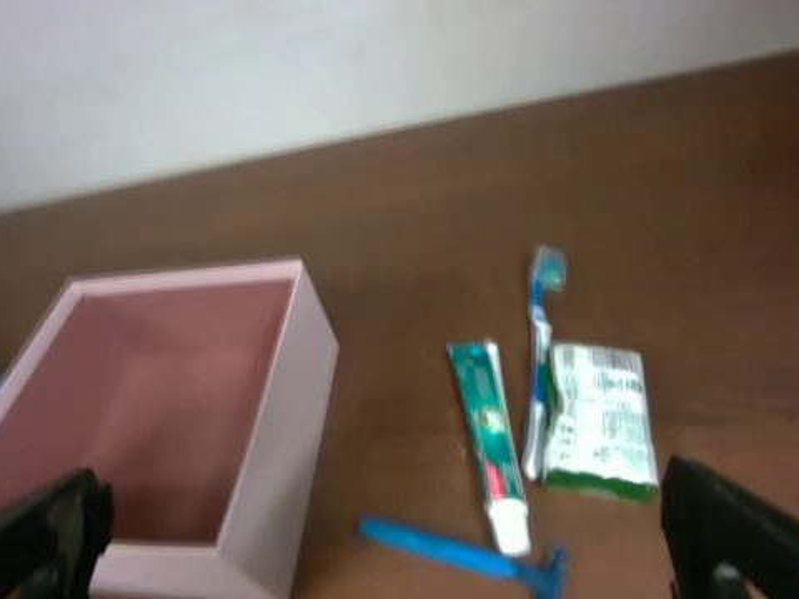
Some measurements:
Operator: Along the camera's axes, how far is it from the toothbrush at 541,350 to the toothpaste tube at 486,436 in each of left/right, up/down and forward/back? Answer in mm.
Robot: 48 to the left, then 47 down, then 47 back
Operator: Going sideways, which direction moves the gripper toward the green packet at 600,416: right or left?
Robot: right
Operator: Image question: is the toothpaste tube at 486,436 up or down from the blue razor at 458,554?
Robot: up
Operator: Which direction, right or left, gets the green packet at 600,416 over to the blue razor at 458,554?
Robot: left
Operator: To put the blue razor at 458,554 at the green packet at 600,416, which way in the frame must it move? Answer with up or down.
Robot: up
